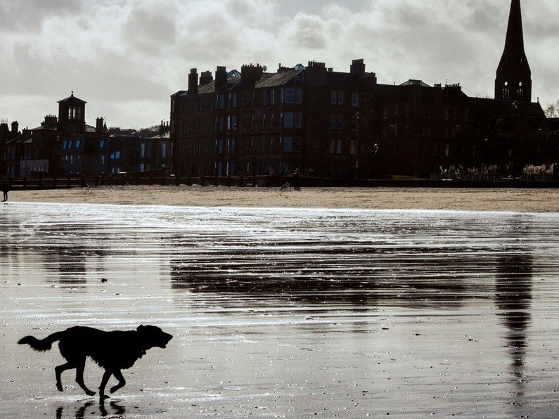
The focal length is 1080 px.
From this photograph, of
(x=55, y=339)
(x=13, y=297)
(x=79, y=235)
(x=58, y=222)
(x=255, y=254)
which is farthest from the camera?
(x=58, y=222)

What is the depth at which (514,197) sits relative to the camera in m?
66.3

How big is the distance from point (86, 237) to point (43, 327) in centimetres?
1894

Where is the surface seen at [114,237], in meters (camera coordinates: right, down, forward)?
(-4.63, 0.78, 30.20)

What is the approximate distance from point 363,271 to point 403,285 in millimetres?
2507

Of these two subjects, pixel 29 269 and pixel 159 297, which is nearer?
pixel 159 297

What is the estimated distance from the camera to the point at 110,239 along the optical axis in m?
29.1

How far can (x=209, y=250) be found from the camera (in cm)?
2457

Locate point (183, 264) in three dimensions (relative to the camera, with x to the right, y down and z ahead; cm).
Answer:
(-182, 104, 2038)

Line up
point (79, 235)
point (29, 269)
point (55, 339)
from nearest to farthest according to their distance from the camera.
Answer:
point (55, 339) → point (29, 269) → point (79, 235)

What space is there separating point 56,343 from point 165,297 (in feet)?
14.5

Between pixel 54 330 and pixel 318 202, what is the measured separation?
53379 mm

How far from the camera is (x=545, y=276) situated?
1819cm

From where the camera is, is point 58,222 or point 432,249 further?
point 58,222

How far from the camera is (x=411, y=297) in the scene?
49.0ft

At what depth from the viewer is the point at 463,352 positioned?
10.2m

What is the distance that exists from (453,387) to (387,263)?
1264 cm

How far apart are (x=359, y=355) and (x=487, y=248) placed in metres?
16.4

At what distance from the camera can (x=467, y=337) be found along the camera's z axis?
11.2 meters

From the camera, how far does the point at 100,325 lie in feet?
38.8

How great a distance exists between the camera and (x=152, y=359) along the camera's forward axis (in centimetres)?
965

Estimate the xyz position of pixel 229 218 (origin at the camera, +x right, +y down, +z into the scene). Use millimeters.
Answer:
(-2107, 371, 45437)
